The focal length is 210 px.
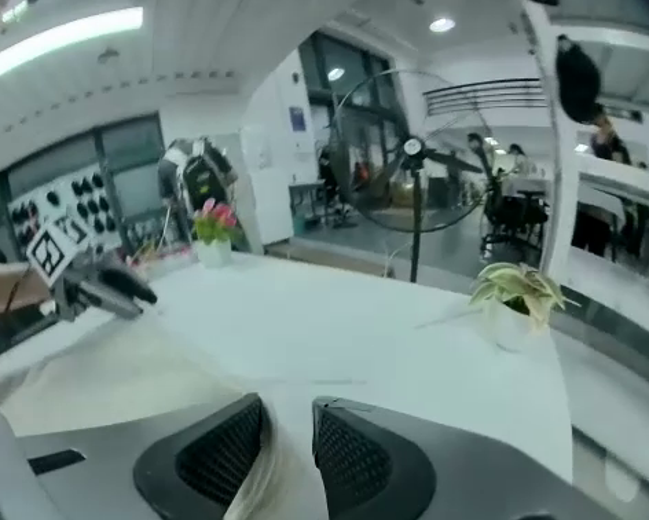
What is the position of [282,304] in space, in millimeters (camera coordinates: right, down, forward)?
(-56, 60, 270)

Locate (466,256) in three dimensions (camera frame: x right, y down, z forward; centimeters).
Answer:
(126.5, -6.4, 173.7)

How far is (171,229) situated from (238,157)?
1389 mm

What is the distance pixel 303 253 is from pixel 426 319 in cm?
227.6

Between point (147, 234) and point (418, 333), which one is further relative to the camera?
point (147, 234)

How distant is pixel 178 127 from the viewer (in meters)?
2.196

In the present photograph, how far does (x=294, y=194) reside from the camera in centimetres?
329.0

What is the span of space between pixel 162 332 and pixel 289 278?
217 millimetres

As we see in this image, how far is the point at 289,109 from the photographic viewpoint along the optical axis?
3162 millimetres

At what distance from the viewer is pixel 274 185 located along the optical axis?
281.5cm

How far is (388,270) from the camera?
5.870ft

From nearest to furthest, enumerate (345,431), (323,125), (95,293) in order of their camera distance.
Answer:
(345,431) < (95,293) < (323,125)

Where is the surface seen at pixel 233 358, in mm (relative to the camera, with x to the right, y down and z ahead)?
(-87, 94, 172)

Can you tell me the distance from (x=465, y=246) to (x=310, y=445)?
2388mm

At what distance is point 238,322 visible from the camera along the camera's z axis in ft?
0.759

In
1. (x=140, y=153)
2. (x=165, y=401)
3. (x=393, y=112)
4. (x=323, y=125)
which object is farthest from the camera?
(x=323, y=125)

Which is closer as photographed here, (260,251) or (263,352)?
(263,352)

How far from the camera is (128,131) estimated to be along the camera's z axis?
77.24 inches

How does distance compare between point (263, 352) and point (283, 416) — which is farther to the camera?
point (263, 352)

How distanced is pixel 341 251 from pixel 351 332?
211.1 cm

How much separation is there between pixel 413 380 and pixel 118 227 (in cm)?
348.4

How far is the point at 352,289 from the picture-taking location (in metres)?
0.299

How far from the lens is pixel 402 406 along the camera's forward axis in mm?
123
